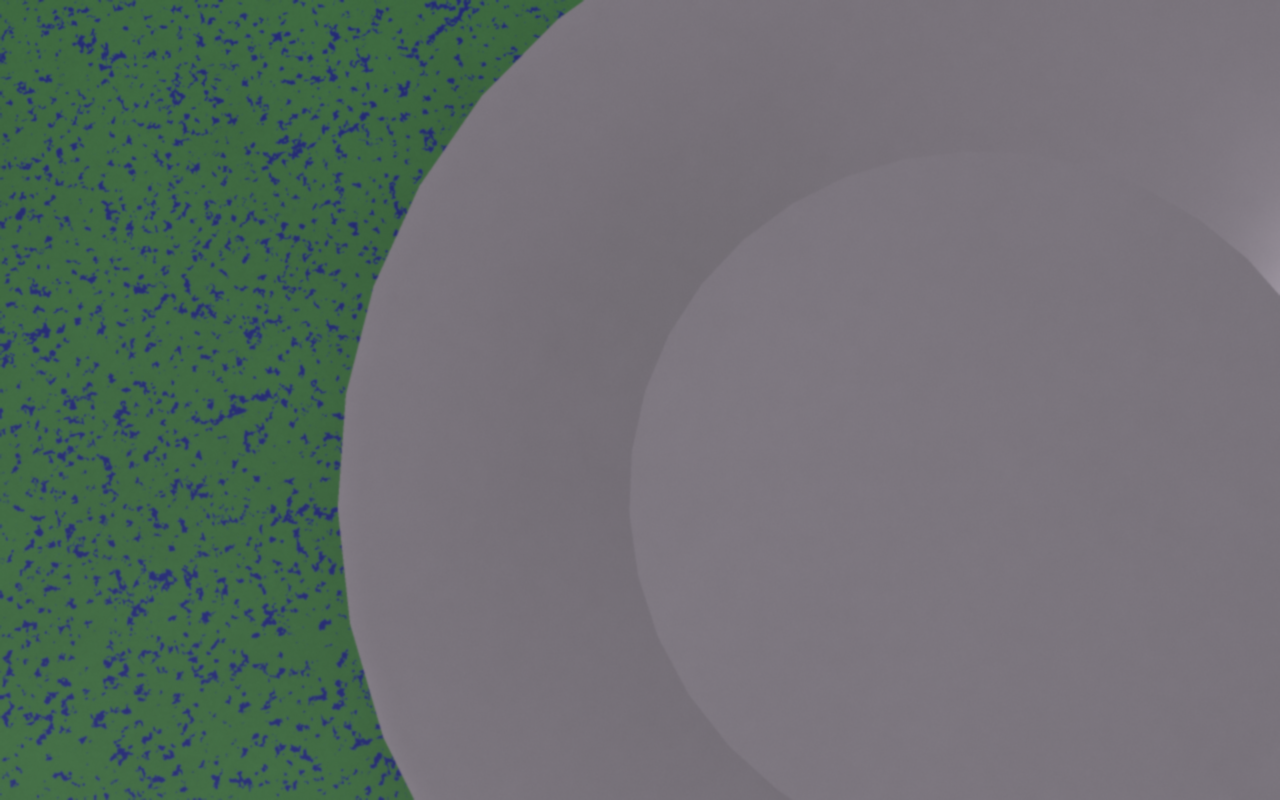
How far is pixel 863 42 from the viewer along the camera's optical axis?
1.103 feet

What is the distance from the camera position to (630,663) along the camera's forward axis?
0.318 m

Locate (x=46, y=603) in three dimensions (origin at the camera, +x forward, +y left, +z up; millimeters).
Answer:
(326, 84, -29)

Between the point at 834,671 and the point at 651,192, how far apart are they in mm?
73

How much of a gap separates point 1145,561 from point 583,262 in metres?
0.090

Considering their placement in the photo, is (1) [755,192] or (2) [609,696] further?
(1) [755,192]

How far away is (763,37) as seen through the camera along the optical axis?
33.5 centimetres

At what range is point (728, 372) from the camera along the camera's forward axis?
33.1 centimetres

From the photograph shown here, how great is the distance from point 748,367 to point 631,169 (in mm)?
33

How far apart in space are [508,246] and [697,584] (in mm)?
55

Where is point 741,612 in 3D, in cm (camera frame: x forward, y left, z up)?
(32.2, -1.4, -3.0)

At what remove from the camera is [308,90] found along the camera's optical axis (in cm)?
34.6

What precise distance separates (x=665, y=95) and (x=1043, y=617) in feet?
0.301

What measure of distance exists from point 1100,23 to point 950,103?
0.025m

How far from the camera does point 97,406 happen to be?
333 millimetres

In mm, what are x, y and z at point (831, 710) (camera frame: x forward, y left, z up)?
(319, -26, -43)

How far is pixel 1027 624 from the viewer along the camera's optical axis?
0.322 metres

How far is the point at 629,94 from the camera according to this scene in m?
0.331

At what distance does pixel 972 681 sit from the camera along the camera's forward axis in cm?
32.0
